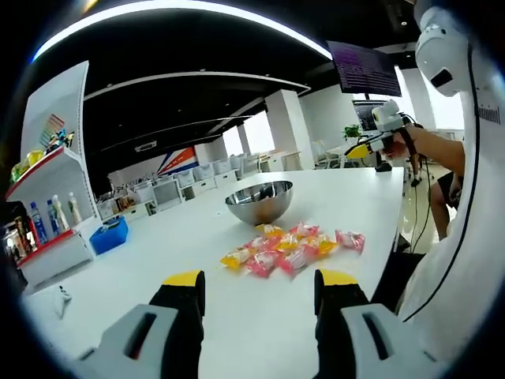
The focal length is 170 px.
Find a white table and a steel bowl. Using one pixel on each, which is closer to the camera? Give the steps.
White table: at (158, 268), depth ~ 33.7 cm
Steel bowl: at (259, 207), depth ~ 39.0 cm
Depths: 33.7 < 39.0
Answer: white table
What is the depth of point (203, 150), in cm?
609.1
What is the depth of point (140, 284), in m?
0.272
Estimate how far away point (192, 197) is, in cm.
249.8
